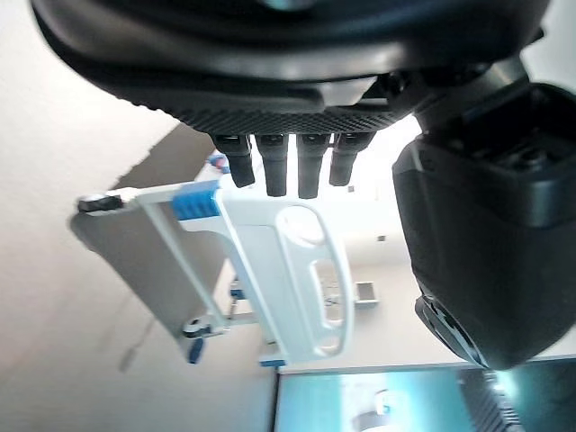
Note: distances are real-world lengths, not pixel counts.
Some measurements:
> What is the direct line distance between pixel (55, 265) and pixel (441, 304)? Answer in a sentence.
My estimate is 9.3 inches.
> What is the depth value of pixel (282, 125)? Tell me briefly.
About 3.1 inches.
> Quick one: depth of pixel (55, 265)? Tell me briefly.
7.4 inches.
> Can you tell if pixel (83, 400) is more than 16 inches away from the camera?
No
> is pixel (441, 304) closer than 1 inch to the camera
No
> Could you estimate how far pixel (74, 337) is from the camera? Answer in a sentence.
The depth is 7.8 inches.
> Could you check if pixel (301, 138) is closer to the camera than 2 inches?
No
